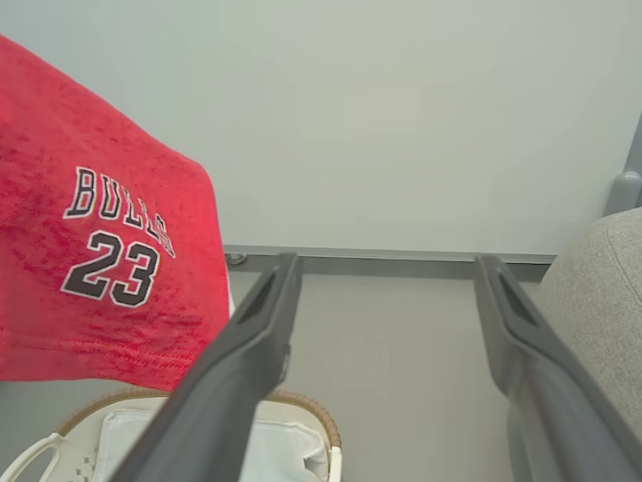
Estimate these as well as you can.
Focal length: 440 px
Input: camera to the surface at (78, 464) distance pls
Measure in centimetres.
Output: It's about 48cm away.
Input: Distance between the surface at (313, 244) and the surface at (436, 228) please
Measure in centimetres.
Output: Somewhere around 21cm.
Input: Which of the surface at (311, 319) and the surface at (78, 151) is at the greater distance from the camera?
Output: The surface at (311, 319).
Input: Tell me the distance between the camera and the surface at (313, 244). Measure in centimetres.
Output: Estimated at 76cm.
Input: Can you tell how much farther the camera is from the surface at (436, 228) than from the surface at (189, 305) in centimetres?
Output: Roughly 44cm.
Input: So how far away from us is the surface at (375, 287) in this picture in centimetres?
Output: Roughly 78cm.
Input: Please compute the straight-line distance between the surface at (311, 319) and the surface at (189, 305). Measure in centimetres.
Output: About 49cm.
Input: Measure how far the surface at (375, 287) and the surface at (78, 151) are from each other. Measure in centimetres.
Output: It comes to 62cm.
